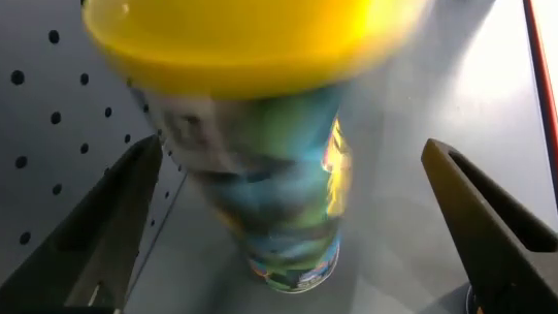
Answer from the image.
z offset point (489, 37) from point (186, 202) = 7.3 centimeters
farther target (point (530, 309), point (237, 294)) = point (237, 294)
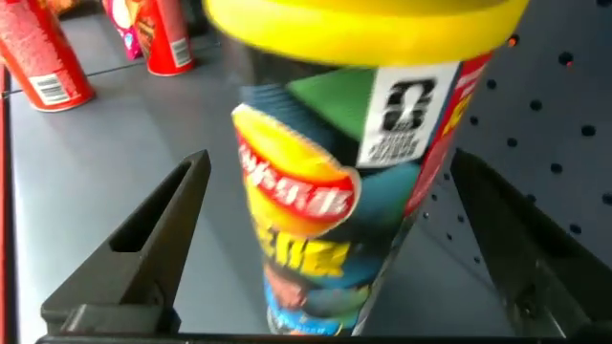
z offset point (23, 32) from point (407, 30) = 26.1 centimeters
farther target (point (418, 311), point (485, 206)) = point (418, 311)
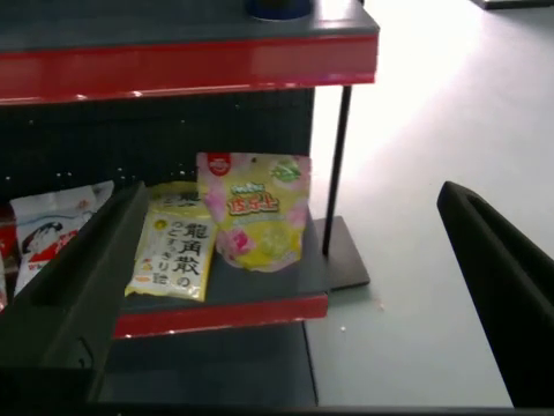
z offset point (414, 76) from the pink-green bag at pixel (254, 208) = 155.3 centimeters
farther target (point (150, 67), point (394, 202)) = point (394, 202)
